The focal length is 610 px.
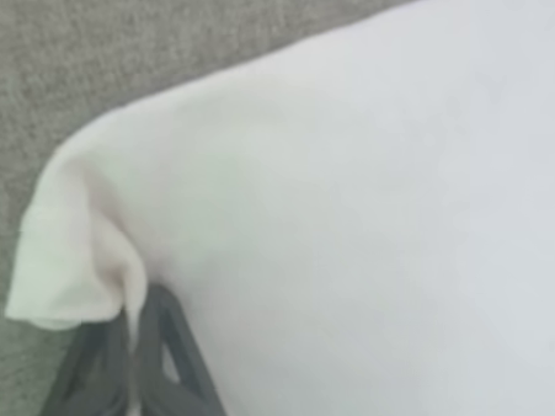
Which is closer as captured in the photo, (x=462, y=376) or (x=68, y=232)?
(x=68, y=232)

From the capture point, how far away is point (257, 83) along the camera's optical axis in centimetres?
8.9

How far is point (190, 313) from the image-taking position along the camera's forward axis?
87 millimetres

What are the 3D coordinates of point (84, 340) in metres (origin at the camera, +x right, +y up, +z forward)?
(-0.027, -0.018, 0.080)

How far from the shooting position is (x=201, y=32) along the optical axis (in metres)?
0.088

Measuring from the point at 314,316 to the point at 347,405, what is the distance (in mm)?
16

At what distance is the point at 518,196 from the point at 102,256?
0.216 ft

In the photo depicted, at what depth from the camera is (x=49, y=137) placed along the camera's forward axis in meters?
0.082

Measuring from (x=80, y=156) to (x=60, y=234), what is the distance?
11mm

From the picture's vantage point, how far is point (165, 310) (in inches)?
3.28

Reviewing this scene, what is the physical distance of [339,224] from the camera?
94 mm

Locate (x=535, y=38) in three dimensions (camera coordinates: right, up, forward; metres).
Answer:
(0.038, 0.025, 0.102)

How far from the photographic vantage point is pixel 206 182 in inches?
3.44

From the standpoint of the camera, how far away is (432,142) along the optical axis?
98 mm

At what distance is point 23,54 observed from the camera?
0.264ft

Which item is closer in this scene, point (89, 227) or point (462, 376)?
point (89, 227)

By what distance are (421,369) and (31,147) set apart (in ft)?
0.228

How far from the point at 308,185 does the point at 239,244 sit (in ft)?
0.044

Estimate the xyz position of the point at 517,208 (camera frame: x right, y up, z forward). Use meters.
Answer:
(0.037, 0.000, 0.104)

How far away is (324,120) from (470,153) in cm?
2.4
